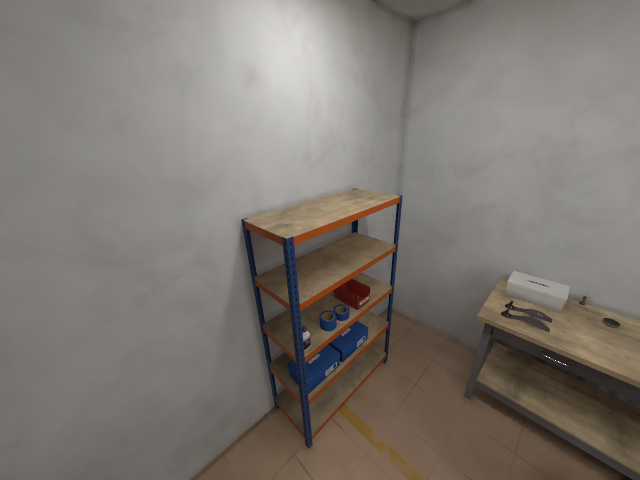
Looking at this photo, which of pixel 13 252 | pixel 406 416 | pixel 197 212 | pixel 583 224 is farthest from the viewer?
pixel 406 416

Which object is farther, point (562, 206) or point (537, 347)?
point (562, 206)

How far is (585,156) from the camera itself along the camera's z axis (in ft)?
4.912

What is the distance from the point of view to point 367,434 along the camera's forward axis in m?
1.771

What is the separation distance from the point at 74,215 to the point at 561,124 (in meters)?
2.571

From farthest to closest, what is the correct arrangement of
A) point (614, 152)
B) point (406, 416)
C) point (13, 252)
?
point (406, 416) → point (614, 152) → point (13, 252)

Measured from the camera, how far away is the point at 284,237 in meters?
1.092

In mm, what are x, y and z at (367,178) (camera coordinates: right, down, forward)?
(401, -519, 2060)

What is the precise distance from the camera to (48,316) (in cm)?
91.1

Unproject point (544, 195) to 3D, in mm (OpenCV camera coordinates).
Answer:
(1552, -308, 1686)

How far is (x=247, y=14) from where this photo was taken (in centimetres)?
111.1

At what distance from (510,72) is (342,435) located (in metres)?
2.768

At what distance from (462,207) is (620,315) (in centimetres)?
117.5

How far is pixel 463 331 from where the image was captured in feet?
7.954

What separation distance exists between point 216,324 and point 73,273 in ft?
2.282

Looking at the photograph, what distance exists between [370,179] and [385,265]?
1050mm

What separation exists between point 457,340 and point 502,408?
66.8cm

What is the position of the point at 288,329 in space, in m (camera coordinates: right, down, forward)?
(-0.207, 0.587, 1.600)

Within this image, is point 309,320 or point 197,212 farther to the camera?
point 309,320

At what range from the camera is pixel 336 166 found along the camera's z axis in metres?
1.765

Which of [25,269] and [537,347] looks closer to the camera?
[25,269]

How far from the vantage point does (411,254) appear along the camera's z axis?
2.583 m

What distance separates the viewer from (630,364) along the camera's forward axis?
4.150 ft
